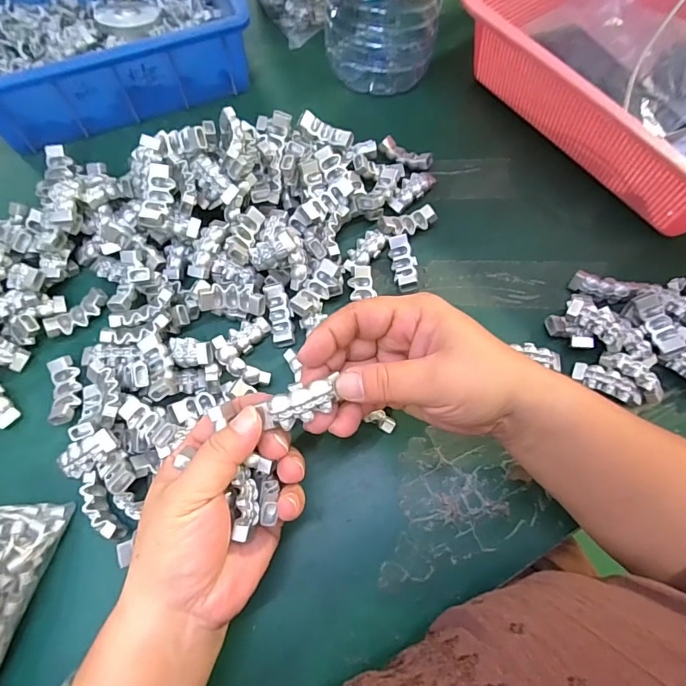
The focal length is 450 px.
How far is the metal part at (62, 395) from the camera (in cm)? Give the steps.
Edge pixels: (63, 356), (66, 424)
True size ≈ 4.8 cm
Size in the image = √((66 − 63)² + (424 − 356)²) = 68 px
Depth = focal length × true size / size in the image = 450 × 4.8 / 68 = 31.8 cm
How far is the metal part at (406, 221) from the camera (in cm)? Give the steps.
Edge pixels: (380, 230), (437, 215)
True size ≈ 4.8 cm
Size in the image = √((437 − 380)² + (230 − 215)²) = 59 px
Depth = focal length × true size / size in the image = 450 × 4.8 / 59 = 36.6 cm
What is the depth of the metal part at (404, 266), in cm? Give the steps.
Edge pixels: (398, 234), (409, 291)
True size ≈ 4.6 cm
Size in the image = √((409 − 398)² + (291 − 234)²) = 58 px
Depth = focal length × true size / size in the image = 450 × 4.6 / 58 = 35.7 cm
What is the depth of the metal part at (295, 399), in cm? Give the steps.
Edge pixels: (259, 412), (339, 373)
True size ≈ 4.7 cm
Size in the image = √((339 − 259)² + (412 − 373)²) = 89 px
Depth = focal length × true size / size in the image = 450 × 4.7 / 89 = 23.8 cm
